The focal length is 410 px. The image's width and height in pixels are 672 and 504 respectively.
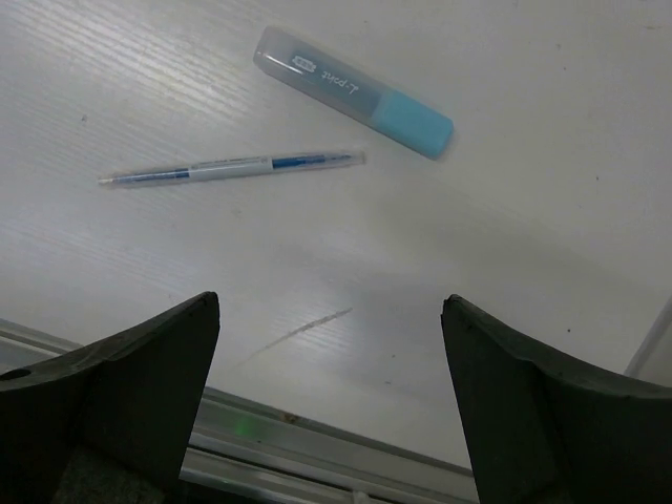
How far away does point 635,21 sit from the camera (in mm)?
242

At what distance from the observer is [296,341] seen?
10.73 inches

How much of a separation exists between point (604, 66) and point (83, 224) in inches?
12.92

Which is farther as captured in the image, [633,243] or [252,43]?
[633,243]

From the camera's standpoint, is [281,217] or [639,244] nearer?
[281,217]

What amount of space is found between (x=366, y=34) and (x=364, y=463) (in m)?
0.288

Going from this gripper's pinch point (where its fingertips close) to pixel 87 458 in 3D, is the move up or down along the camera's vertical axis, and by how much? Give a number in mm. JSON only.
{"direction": "down", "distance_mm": 19}

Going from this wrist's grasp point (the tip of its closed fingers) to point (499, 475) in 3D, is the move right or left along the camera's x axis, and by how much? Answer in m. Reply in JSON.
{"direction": "right", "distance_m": 0.041}

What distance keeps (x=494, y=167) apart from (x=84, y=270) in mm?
261

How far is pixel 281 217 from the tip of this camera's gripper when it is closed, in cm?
11.6

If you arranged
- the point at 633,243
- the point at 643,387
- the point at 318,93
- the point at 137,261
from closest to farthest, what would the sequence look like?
the point at 643,387
the point at 318,93
the point at 137,261
the point at 633,243

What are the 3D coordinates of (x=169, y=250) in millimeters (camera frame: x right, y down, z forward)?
(-108, 1, 253)

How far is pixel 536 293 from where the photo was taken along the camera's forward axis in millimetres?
278

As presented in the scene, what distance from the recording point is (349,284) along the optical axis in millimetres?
266

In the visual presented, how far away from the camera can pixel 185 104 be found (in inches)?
9.21

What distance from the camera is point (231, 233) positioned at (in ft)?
0.830

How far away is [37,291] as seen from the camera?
25.3cm

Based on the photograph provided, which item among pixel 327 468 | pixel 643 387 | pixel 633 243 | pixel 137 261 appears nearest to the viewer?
pixel 643 387

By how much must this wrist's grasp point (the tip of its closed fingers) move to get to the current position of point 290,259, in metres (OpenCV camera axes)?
(-0.029, -0.012, 0.110)

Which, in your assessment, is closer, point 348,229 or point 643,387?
point 643,387

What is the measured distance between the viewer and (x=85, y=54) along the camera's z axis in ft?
0.735

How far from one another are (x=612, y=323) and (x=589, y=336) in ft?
0.060

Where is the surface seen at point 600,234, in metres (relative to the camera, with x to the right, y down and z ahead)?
(0.170, -0.010, 0.272)

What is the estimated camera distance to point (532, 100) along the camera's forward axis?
9.77 inches

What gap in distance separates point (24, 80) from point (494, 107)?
0.877 feet

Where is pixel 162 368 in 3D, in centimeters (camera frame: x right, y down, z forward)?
(-4.7, 3.0, 10.5)

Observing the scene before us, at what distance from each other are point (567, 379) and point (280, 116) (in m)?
0.210
